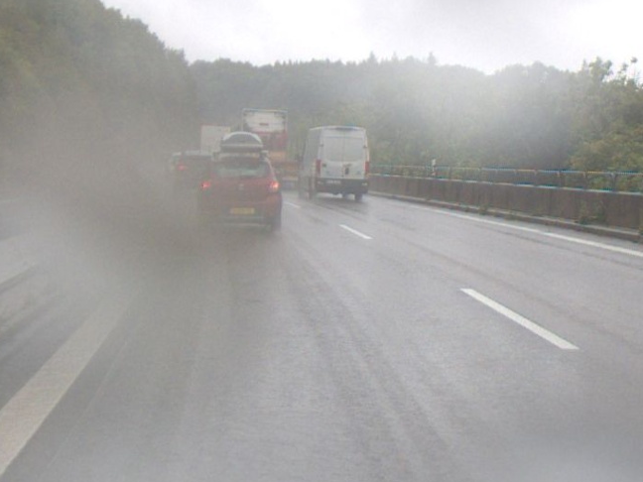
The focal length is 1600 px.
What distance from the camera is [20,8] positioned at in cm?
6354

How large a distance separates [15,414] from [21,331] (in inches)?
154

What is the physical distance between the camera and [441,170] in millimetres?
57791

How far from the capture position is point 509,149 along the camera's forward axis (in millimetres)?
65701

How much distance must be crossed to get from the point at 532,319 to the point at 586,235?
1572 cm

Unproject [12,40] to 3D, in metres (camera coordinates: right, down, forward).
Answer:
(-11.85, -7.34, 61.11)

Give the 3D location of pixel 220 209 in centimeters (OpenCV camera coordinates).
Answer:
(-201, -60, 3177)

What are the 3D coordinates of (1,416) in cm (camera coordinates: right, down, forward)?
(-190, 99, 957)

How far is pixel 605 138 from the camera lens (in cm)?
5724

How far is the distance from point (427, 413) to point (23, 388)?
2.72 meters

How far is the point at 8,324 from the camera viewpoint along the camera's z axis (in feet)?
43.7

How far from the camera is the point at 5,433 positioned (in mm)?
9009

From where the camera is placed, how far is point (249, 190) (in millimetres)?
31796

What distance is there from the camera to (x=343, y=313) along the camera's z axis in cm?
1588

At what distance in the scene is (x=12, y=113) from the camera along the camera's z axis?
4625cm
